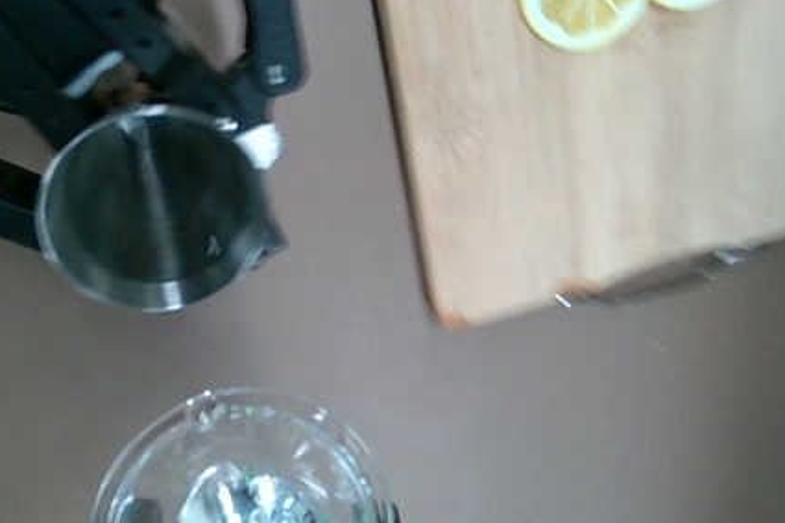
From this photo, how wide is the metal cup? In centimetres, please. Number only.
5.2
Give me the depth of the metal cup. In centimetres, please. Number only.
17.3
